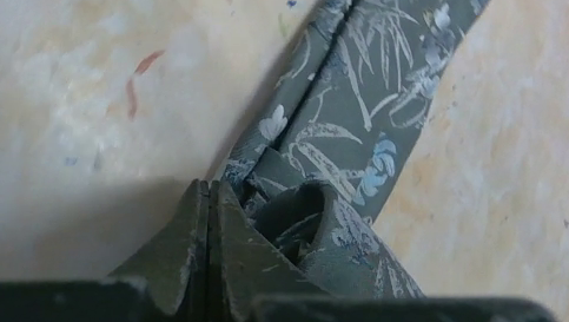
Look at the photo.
**Question:** Judging from the image, how far is the spot at pixel (x=436, y=59) from the spot at pixel (x=445, y=209)? Answer in cm.
**Answer:** 6.9 cm

**Question:** How much more remote from the camera is the spot at pixel (x=436, y=59) than the spot at pixel (x=251, y=59)? Answer in cm.
**Answer:** 6.2 cm

**Question:** Judging from the image, how far is the spot at pixel (x=419, y=73) from the spot at pixel (x=119, y=151)? Answer in cm.
**Answer:** 13.5 cm

**Question:** What's the distance from my viewpoint to the spot at pixel (x=110, y=7)? Answer in cm.
**Answer:** 13.2 cm

